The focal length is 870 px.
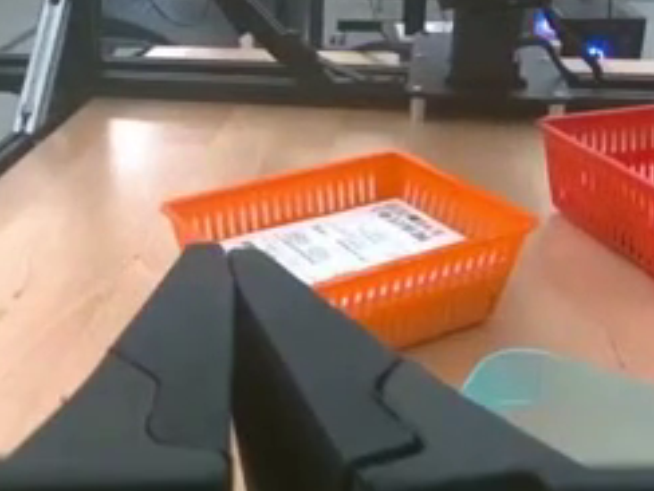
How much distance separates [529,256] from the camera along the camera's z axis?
1.750ft

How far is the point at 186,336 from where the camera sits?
78 mm

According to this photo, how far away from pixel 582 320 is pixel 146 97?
17.95 inches

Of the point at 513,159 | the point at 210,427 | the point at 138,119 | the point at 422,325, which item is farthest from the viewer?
the point at 138,119

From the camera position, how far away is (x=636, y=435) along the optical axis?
0.31 meters

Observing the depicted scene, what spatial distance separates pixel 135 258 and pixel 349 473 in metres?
0.46

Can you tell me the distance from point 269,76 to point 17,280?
0.38 meters

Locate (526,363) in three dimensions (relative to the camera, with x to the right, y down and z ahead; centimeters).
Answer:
(6.5, 3.9, 31.9)

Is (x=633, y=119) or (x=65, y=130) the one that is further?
(x=65, y=130)

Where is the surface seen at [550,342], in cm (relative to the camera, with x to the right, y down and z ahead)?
(10.4, 4.5, 45.3)

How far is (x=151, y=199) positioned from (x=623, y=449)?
14.00 inches

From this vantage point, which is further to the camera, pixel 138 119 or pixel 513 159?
pixel 138 119

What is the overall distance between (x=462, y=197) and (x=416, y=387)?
40.5cm

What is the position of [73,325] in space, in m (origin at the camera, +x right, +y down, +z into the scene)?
(-0.130, 0.042, 0.438)

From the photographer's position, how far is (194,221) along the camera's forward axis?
1.477 feet

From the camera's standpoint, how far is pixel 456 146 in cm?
68.9

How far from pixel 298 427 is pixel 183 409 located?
0.046ft

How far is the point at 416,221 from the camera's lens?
19.06 inches

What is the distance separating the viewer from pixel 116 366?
71 millimetres

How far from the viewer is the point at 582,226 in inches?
22.20

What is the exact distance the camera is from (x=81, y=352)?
41.9 cm

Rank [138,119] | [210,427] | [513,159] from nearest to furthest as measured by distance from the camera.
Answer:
1. [210,427]
2. [513,159]
3. [138,119]

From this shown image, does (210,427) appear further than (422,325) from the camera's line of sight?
No
